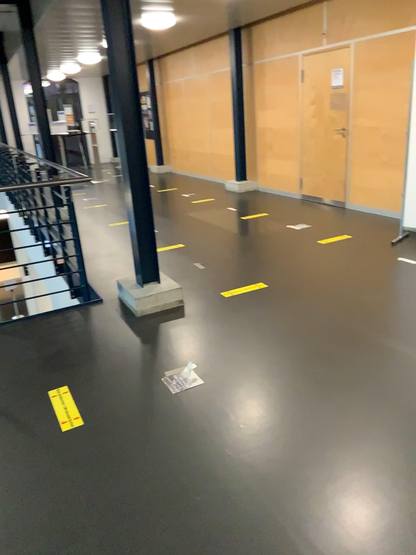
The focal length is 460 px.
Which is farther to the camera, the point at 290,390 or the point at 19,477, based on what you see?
the point at 290,390

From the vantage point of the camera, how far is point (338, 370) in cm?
252

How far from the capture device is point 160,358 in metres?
2.81

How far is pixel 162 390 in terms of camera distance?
2.47 m

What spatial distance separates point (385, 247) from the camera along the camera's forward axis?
4.54 metres

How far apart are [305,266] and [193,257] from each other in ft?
3.71

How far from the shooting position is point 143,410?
7.59ft

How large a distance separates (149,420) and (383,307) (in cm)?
190

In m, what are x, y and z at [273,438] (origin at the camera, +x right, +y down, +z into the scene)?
(0.29, 0.74, 2.05)

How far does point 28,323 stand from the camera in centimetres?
340

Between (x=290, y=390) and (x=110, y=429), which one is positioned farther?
(x=290, y=390)

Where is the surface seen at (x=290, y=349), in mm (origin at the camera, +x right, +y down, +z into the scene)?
(506, 471, 2793)

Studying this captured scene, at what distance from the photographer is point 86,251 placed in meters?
4.98

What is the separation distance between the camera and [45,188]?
11.0 feet

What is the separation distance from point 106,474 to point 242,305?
1.79 meters

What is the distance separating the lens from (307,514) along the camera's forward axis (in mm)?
1655

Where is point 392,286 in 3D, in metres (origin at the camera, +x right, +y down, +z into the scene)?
(1.46, 0.12, 3.62)

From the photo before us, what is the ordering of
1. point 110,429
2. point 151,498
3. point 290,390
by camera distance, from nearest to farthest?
point 151,498, point 110,429, point 290,390

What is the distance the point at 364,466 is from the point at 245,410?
62 centimetres

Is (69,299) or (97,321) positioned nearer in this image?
(97,321)

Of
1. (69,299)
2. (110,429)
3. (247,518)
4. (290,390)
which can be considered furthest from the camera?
(69,299)

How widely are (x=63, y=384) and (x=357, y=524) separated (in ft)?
5.48

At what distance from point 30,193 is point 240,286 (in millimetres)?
1762
